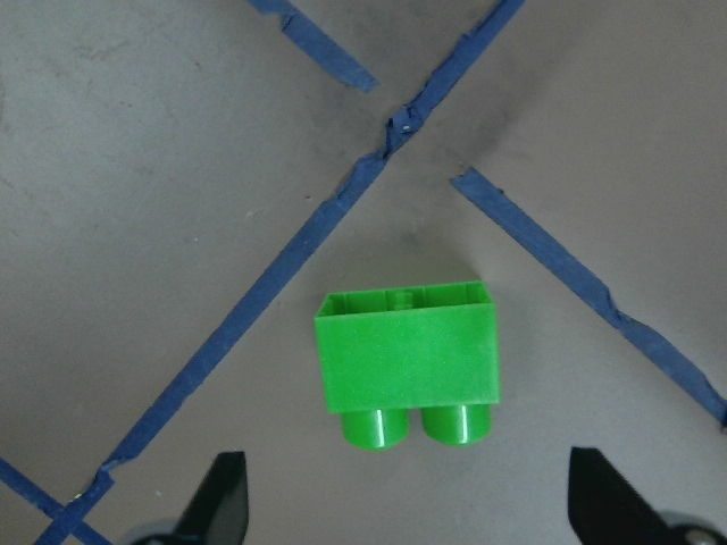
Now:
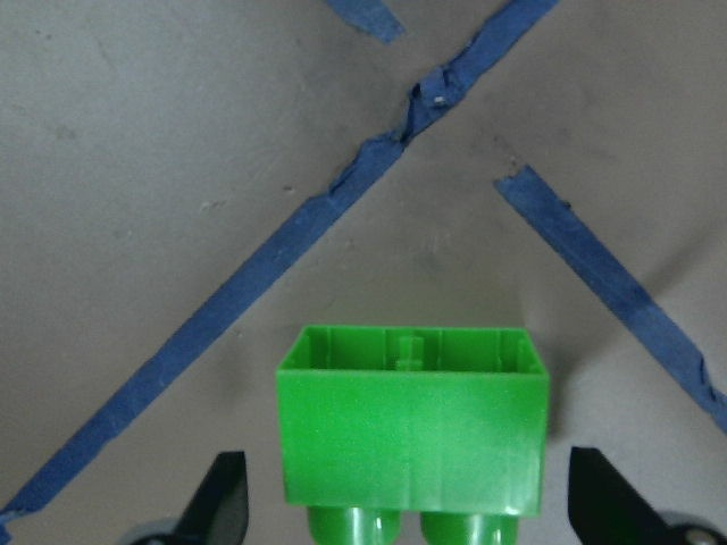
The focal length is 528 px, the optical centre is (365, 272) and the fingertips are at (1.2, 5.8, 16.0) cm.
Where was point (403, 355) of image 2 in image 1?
[399, 306]
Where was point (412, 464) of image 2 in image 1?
[410, 373]
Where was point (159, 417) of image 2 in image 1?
[225, 372]
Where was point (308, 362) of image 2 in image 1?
[334, 314]
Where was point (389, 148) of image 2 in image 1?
[375, 163]
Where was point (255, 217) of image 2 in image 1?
[285, 219]
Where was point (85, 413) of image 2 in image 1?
[169, 377]
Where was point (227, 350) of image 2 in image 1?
[273, 317]
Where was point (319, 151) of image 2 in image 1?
[327, 169]
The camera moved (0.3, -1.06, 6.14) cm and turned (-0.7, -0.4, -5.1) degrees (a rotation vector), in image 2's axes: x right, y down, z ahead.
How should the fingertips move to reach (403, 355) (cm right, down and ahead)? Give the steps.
Match in image 1: (399, 306)
Lens distortion: small
Without the rotation = (399, 306) rotated by (0.7, 0.4, 5.1) degrees = (400, 303)
Disparity in y = 303 - 355 = -52 px
Pixels from centre = 303 - 272 = 31 px
Depth = (focal length * move down - pixels from centre * move ahead) / disparity = (528 * (-1.06) - 31 * 6.14) / (-52) = (-559.68 - 190.34) / (-52) = -750.02 / (-52) = 14.4 cm
Right of the camera = (x - centre x) * depth / focal length = (403 - 365) * 14.4 / 528 = 1.0 cm
Down from the camera = (y - centre y) * depth / focal length = (355 - 272) * 14.4 / 528 = 2.3 cm
From the fingertips = (right, down, depth) - fingertips = (1.0, 2.3, 14.4) - (1.2, 5.8, 16.0) = (-0.2, -3.5, -1.6) cm
Between the fingers? no
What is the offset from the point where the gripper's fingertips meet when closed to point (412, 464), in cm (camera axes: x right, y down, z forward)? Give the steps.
Match in image 1: (410, 373)
Lens distortion: small
Without the rotation = (410, 373) rotated by (0.7, 0.4, 5.1) degrees = (405, 370)
Disparity in y = 370 - 464 = -94 px
Pixels from centre = 370 - 272 = 98 px
Depth = (focal length * move down - pixels from centre * move ahead) / disparity = (528 * (-1.06) - 98 * 6.14) / (-94) = (-559.68 - 601.72) / (-94) = -1161.4 / (-94) = 12.4 cm
Right of the camera = (x - centre x) * depth / focal length = (412 - 365) * 12.4 / 528 = 1.1 cm
Down from the camera = (y - centre y) * depth / focal length = (464 - 272) * 12.4 / 528 = 4.5 cm
From the fingertips = (right, down, depth) - fingertips = (1.1, 4.5, 12.4) - (1.2, 5.8, 16.0) = (-0.1, -1.3, -3.6) cm
Between the fingers? maybe
